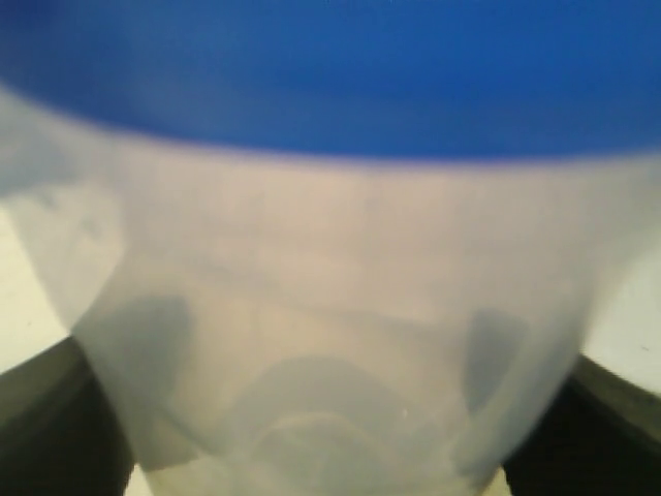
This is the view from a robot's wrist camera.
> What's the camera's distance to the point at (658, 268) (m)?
0.245 m
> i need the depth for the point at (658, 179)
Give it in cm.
27.9 cm
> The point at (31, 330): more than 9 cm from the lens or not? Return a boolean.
true
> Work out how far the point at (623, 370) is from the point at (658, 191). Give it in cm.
12.6 cm
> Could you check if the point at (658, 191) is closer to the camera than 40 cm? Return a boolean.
true
